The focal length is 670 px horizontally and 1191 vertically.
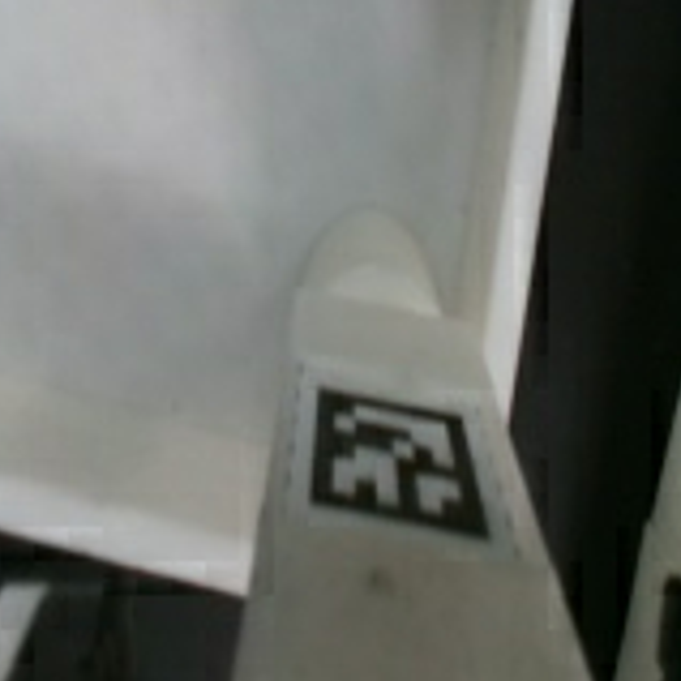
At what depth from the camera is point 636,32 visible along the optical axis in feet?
0.462

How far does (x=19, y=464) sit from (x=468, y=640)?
10.0 cm

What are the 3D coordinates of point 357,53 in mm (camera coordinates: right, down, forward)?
(4, -34, 139)

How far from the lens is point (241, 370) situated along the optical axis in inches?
5.99

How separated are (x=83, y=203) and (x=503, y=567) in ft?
0.350

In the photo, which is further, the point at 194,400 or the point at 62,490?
the point at 194,400

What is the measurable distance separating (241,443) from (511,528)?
0.088 meters

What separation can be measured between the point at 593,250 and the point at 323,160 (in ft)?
0.200

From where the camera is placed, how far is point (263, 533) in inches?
2.79

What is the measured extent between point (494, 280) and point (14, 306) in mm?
102

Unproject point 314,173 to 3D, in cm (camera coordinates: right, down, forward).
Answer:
(-0.6, -2.0, 14.4)

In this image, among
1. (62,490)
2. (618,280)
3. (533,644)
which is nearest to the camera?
(533,644)

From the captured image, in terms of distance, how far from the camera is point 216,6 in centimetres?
13.8

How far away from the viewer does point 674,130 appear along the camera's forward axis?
14.5cm

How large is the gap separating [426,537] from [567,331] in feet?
0.298

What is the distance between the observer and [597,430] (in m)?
0.158

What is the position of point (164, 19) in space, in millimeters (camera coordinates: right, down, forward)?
(-36, -37, 138)

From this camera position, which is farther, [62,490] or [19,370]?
[19,370]

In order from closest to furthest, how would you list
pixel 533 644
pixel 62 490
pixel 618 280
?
pixel 533 644, pixel 62 490, pixel 618 280

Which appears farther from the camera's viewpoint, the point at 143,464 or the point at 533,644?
the point at 143,464

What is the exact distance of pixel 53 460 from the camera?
0.137 metres

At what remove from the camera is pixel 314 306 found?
0.365 ft

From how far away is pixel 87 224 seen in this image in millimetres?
146
